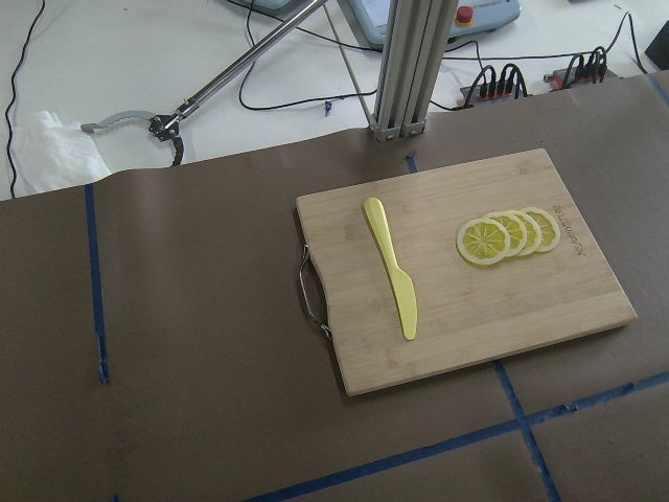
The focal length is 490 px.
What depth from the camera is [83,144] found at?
0.74 metres

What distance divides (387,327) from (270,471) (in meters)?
0.18

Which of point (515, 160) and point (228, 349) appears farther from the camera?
point (515, 160)

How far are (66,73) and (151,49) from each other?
14.5 centimetres

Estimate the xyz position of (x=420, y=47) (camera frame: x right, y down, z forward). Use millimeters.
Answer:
(94, -225, 531)

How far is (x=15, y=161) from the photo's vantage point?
72.5 cm

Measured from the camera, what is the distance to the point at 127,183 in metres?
0.60

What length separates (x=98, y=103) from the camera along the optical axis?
31.01 inches

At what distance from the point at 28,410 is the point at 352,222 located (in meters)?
0.39

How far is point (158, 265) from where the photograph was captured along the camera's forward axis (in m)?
0.56

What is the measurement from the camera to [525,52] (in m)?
0.86

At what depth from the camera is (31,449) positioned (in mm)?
466

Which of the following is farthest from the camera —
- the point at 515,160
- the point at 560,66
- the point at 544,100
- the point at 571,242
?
the point at 560,66

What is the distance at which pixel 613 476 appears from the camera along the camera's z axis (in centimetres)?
47.4

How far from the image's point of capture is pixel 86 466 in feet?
1.51

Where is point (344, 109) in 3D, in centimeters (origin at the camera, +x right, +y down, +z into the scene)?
(1.6, -23.9, 80.5)

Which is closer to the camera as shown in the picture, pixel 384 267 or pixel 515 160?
pixel 384 267

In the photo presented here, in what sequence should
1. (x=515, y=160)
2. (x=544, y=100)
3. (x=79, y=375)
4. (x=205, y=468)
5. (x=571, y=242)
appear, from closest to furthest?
(x=205, y=468), (x=79, y=375), (x=571, y=242), (x=515, y=160), (x=544, y=100)

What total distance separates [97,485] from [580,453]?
0.47 metres

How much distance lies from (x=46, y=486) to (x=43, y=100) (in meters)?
0.61

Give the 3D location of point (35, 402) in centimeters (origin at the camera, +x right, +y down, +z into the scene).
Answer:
(-30.0, 14.8, 48.5)

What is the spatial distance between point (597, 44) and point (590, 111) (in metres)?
0.29

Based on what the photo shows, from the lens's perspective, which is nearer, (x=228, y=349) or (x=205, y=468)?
(x=205, y=468)
